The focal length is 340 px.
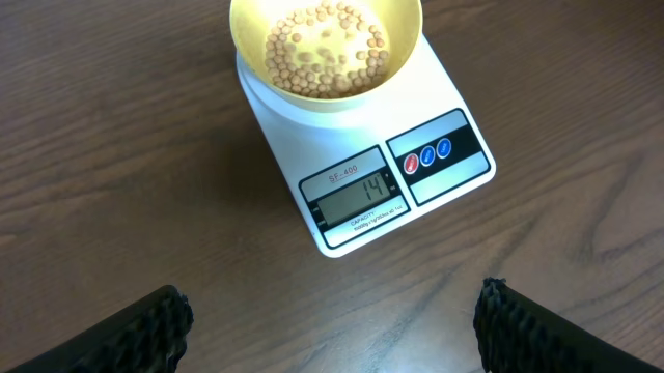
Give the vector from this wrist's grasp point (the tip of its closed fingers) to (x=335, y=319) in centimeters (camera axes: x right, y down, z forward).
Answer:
(0.1, 6.3, 15.1)

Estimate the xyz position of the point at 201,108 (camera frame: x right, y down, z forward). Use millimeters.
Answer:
(-111, -65, 279)

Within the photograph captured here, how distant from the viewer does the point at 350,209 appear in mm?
247

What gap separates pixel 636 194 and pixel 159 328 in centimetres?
35.3

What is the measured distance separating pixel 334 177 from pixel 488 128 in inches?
5.56

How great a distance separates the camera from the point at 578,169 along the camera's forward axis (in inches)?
10.99

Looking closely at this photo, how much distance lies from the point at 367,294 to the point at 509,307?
0.579 feet

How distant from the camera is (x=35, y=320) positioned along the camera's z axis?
23.8cm

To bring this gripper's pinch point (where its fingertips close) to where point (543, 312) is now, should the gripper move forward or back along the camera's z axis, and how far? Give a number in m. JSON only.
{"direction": "back", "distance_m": 0.019}

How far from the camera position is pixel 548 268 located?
0.260 metres

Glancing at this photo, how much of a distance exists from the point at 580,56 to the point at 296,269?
31.5 centimetres

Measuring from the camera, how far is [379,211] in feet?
0.816

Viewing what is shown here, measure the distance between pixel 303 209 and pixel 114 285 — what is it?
0.150 m

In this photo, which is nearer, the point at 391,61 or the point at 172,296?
the point at 172,296

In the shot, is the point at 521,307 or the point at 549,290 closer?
the point at 521,307

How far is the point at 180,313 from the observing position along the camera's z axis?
9.3 cm

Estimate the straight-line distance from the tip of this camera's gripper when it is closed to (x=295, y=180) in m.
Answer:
0.158

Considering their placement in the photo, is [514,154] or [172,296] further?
[514,154]

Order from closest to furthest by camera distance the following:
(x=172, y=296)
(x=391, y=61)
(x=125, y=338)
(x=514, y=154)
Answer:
(x=125, y=338)
(x=172, y=296)
(x=391, y=61)
(x=514, y=154)

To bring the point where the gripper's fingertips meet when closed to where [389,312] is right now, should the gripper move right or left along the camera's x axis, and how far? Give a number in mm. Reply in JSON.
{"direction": "right", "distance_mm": 41}

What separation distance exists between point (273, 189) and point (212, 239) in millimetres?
60

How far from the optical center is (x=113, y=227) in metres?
0.255

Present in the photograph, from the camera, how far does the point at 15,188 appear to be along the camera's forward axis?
0.848 feet

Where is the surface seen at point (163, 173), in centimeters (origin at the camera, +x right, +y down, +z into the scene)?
(-13.6, -1.1, 26.5)

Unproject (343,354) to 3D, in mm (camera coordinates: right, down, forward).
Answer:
(6, 120, 241)

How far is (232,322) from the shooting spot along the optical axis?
243 millimetres

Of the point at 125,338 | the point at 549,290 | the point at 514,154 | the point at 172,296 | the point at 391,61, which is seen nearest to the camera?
the point at 125,338
